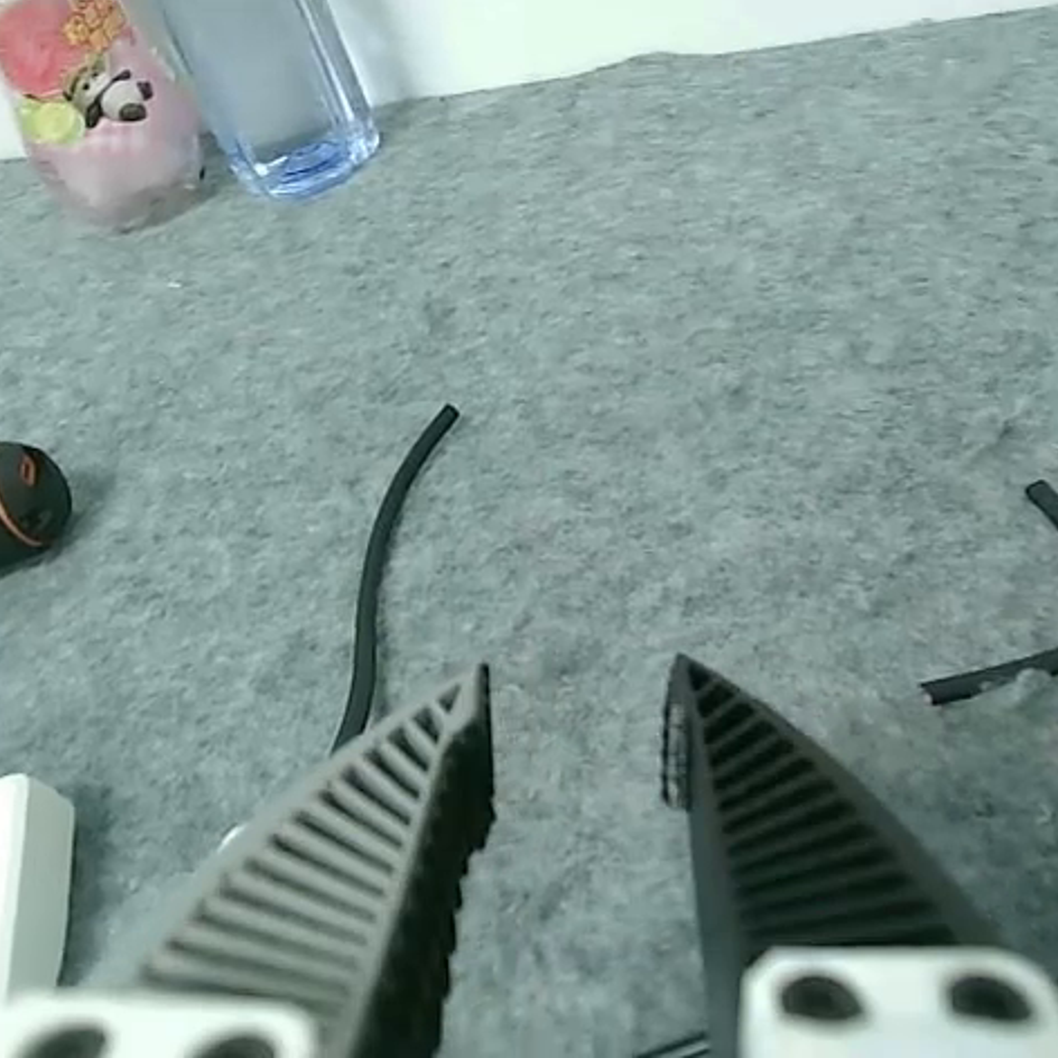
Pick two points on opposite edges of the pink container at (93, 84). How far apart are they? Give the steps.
Physical size: about 6.4 cm
Opposite edges: (14, 115), (166, 37)
Apparent size = sqrt((166 - 14)^2 + (115 - 37)^2) = 171 px
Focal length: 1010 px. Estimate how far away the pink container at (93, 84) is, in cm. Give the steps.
Depth = focal length * physical size / apparent size = 1010 * 6.4 / 171 = 37.8 cm
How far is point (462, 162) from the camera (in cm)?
40.0
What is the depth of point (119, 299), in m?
0.388
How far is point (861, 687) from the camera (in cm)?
21.4
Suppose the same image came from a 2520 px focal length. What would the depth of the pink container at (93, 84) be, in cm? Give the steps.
Depth = focal length * physical size / apparent size = 2520 * 6.4 / 171 = 94.3 cm
